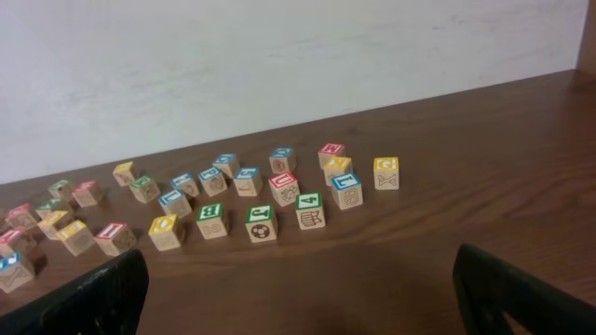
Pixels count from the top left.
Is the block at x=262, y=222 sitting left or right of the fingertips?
left
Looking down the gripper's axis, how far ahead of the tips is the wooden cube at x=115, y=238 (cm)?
22.2 cm
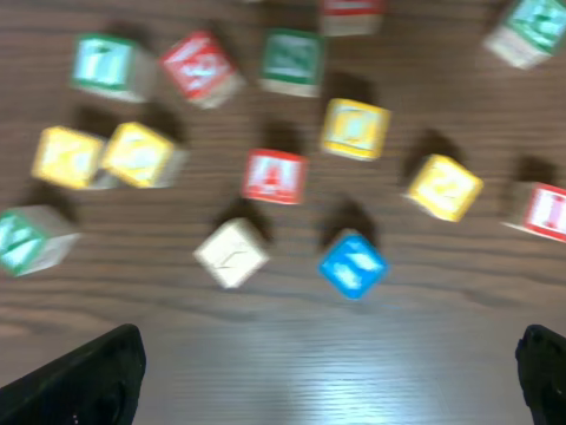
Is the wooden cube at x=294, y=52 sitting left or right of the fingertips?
left
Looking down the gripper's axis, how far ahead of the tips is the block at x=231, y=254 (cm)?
12.2 cm
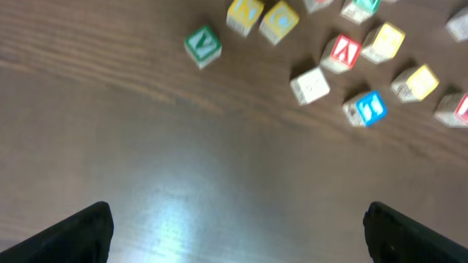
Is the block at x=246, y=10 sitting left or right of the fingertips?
right
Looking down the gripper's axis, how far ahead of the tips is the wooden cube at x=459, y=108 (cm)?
21.6 cm
